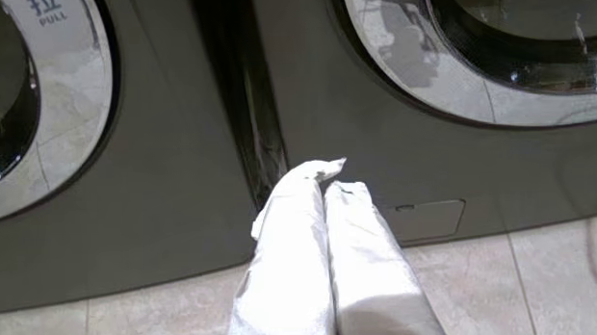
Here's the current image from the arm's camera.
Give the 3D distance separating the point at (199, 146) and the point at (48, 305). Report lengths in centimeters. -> 49.1 cm.
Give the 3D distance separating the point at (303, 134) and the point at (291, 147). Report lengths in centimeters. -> 3.6 cm.
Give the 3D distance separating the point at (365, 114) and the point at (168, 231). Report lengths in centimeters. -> 35.0 cm.
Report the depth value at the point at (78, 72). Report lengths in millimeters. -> 579 mm.
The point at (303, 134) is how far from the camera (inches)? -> 28.5 in.
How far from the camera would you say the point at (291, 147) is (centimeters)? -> 75.5 cm.
